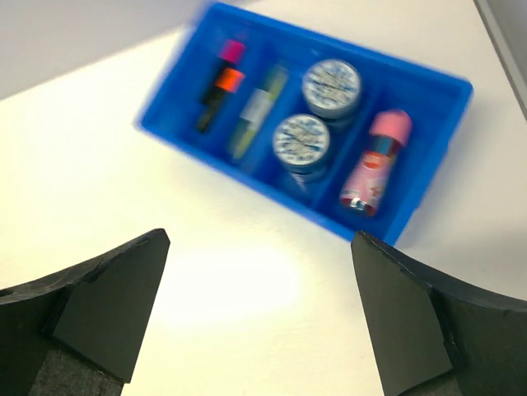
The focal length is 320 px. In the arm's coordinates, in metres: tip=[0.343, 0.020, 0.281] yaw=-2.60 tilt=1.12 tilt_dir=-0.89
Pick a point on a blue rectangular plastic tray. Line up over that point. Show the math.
Blue rectangular plastic tray: pixel (434, 98)
Going straight down, the gripper lands at: (328, 258)
Error right in the image ~ 0.130 m
Error up in the image ~ 0.172 m
Image right, in the arm's axes = (cos(yaw), sin(yaw)) = (cos(-2.60), sin(-2.60)) = (-0.857, -0.516)
Image up, in the arm's axes = (-sin(yaw), cos(yaw)) = (0.516, -0.857)
Move = error right * image right + error up * image up = 0.130 * (-0.857, -0.516) + 0.172 * (0.516, -0.857) = (-0.023, -0.214) m
New position = tip + move = (0.343, 0.020) + (-0.023, -0.214) = (0.320, -0.194) m
Distance to move = sqrt((-0.023)**2 + (-0.214)**2) = 0.215 m
Lined up before moving (within 0.02 m)? 0.215 >= 0.02, so no
